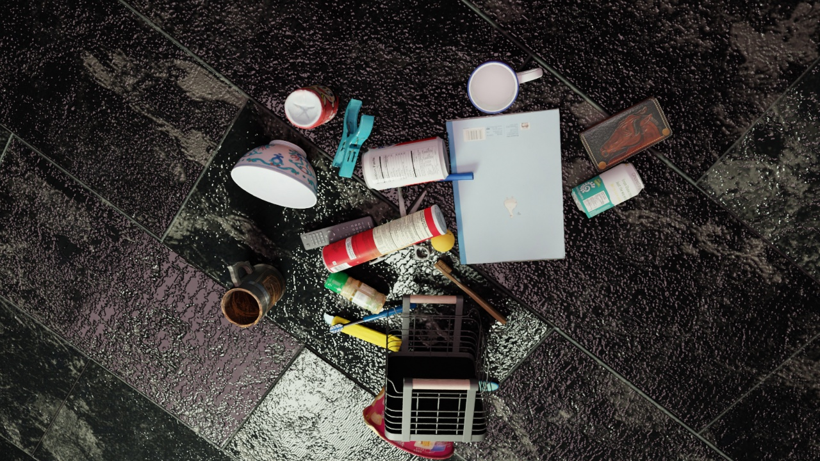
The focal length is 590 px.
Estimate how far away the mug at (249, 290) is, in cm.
105.1
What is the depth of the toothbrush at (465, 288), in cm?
104.1
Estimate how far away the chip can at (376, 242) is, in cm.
100.1
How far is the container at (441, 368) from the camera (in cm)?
97.1
